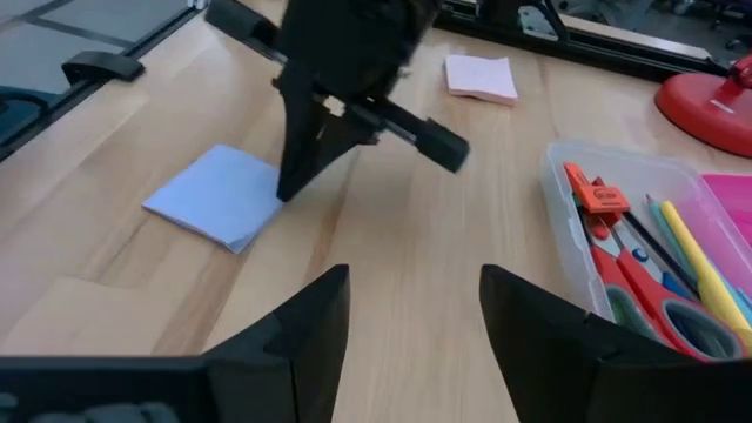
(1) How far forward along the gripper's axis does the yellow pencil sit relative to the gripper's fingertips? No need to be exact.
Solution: 117 millimeters
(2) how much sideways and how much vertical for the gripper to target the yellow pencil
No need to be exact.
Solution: Right: 213 millimeters; down: 85 millimeters
